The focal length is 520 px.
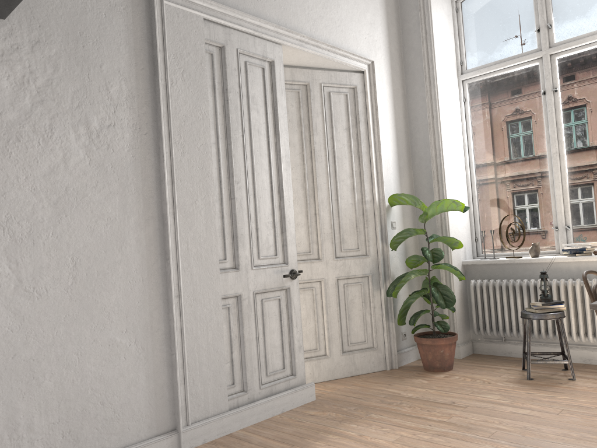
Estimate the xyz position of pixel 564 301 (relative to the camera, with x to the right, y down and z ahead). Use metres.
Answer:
(2.18, 0.60, 4.25)

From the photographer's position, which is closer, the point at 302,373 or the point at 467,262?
the point at 302,373

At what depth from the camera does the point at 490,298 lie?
493 centimetres

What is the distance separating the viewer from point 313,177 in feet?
15.3

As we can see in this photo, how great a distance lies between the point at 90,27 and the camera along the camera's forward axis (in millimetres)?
2960

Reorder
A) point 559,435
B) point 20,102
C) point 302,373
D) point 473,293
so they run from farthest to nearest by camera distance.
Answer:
point 473,293 > point 302,373 > point 559,435 > point 20,102

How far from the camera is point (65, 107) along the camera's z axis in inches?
111

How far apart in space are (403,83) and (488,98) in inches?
34.8

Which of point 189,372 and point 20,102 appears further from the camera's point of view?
point 189,372

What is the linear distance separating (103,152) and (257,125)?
4.25 feet

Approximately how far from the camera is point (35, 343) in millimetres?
2615

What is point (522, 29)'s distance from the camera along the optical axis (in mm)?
5086

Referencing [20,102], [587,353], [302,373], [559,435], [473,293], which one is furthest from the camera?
[473,293]

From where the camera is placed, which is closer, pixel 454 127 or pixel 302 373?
pixel 302 373

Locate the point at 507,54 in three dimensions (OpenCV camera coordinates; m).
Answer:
(2.10, -1.75, 5.19)

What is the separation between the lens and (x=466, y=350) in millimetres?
5136

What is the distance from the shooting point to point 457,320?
5.09m

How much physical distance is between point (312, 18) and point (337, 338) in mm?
2794

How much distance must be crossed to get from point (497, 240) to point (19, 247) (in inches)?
172

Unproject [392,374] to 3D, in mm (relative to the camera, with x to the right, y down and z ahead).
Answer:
(842, 1308, 4624)

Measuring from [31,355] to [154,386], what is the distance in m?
0.74

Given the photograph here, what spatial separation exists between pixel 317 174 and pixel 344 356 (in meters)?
1.65

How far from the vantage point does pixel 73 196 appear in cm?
281
